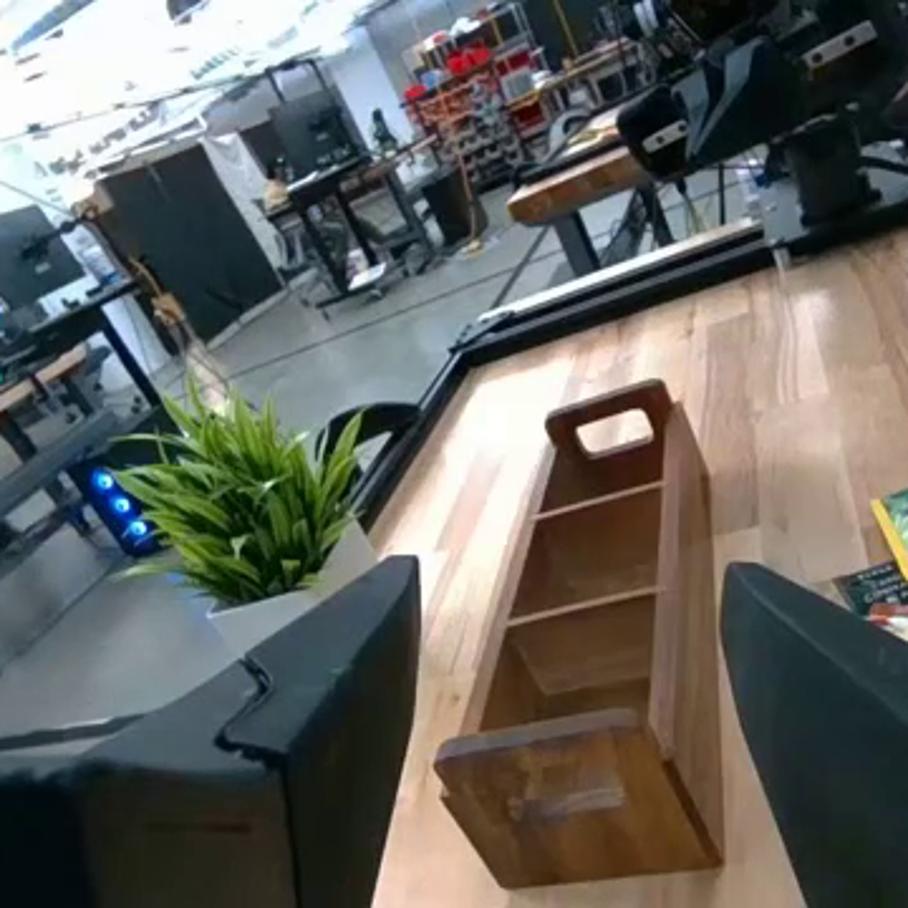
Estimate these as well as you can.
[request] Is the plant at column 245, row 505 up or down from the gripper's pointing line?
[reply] Down.
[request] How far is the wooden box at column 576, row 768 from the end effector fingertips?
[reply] 15.9 cm.
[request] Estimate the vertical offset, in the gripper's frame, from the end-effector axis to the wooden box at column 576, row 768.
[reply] Down by 11.8 cm.
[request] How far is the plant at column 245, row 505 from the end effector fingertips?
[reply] 31.0 cm.
